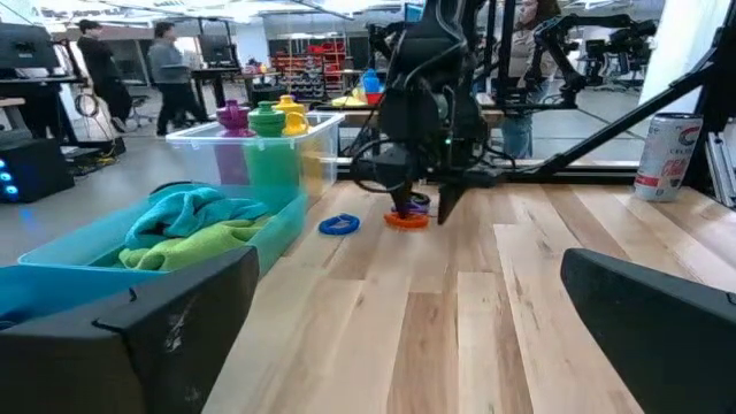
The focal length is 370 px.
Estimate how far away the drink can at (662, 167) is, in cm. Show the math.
Physical size ≈ 14.9 cm
Edge pixels: (653, 200), (679, 113)
Size in the image = √((679 − 653)² + (200 − 113)²) = 91 px
Depth = focal length × physical size / size in the image = 370 × 14.9 / 91 = 60.6 cm
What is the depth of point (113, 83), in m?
3.620
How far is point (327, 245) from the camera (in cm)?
53.4
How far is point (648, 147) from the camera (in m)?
0.648
